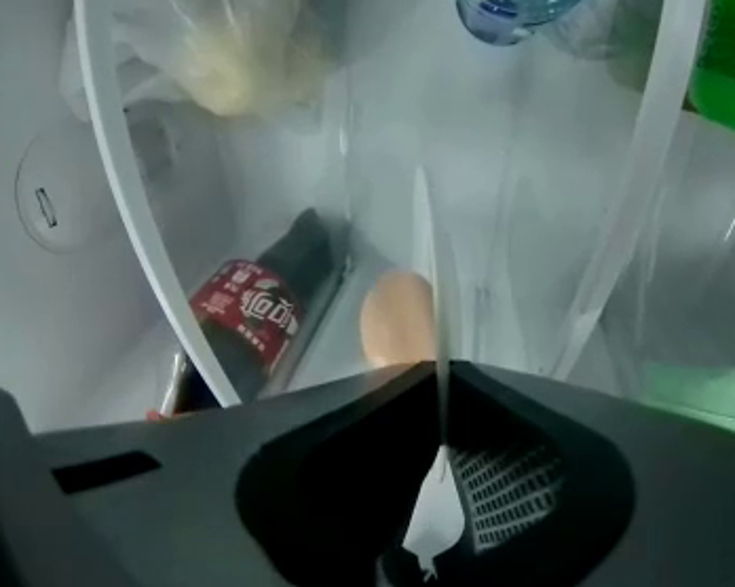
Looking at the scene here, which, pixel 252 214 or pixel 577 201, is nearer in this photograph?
pixel 577 201

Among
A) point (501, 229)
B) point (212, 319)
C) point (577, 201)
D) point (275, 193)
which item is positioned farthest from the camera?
point (275, 193)

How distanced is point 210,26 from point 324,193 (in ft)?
0.866

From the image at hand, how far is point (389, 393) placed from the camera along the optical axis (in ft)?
0.304

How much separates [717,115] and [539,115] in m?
0.213

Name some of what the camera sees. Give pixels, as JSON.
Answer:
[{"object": "egg", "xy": [396, 317]}]

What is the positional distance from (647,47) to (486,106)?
0.591 feet

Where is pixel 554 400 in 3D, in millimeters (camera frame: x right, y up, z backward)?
(47, -30, -76)

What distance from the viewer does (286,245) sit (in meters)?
0.358

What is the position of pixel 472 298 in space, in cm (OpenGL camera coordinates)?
(14.3, -1.1, -43.1)

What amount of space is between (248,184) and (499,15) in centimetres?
40.5

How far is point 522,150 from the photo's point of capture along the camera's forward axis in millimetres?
301

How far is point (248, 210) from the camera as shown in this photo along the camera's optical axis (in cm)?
46.4

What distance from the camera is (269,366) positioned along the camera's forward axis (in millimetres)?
304

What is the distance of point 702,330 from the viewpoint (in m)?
0.307

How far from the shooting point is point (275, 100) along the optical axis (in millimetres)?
237

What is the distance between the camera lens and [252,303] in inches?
11.65

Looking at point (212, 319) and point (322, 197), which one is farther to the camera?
point (322, 197)
